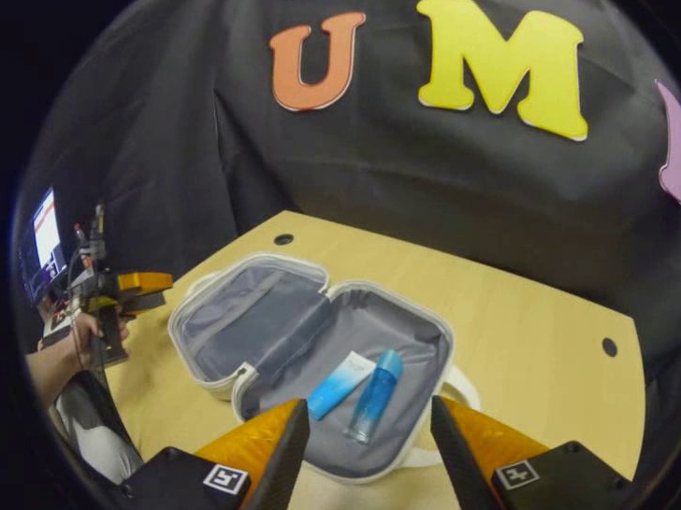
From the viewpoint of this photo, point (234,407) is 28 cm away.
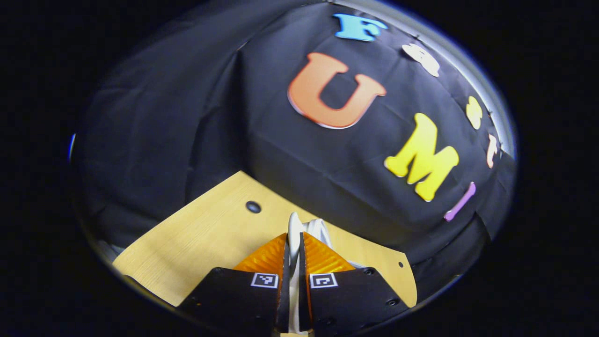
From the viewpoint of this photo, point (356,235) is 60 cm away.
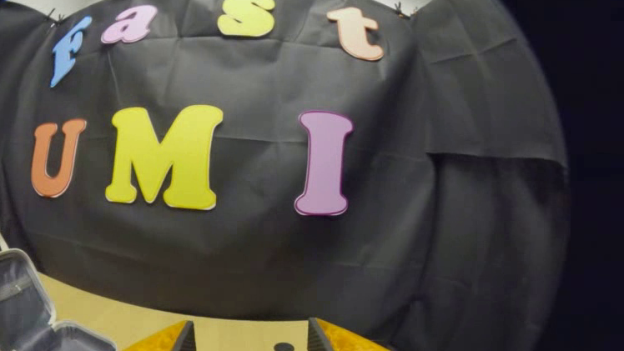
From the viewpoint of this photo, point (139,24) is 69 cm away.
